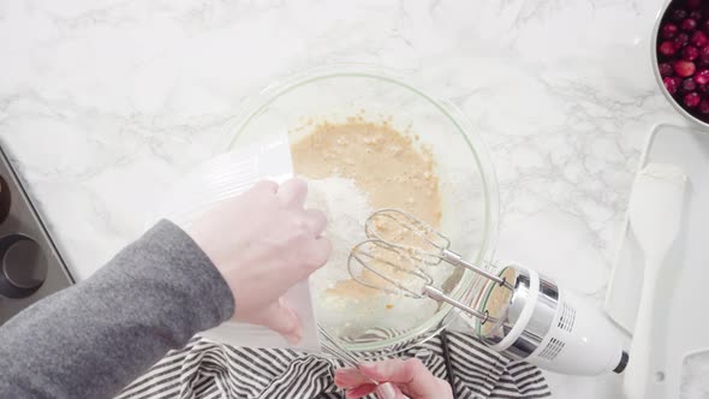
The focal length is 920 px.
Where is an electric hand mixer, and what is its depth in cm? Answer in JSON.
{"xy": [504, 308], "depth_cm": 80.1}
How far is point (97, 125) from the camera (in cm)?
94.6
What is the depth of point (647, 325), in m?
0.877
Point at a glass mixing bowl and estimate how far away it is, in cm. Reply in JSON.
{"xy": [430, 132], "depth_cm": 90.7}
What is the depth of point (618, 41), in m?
0.920
